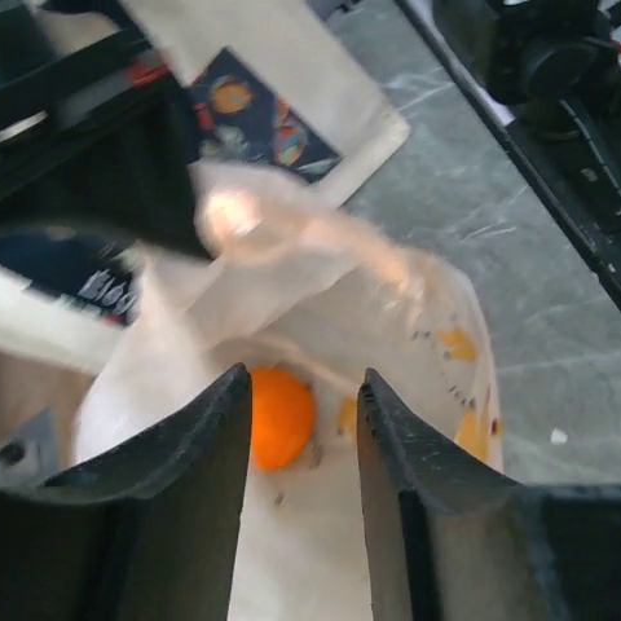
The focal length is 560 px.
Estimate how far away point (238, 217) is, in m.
0.238
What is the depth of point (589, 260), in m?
0.367
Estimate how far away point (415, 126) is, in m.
0.462
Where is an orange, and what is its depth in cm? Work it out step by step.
Pixel: (283, 417)
Edge pixels: (282, 368), (283, 465)
Size in the image = sqrt((283 - 282)**2 + (465 - 368)**2) = 97 px
Real size ~ 7.8 cm
Distance from the camera = focal length * real size / size in the image = 560 * 7.8 / 97 = 45.0 cm
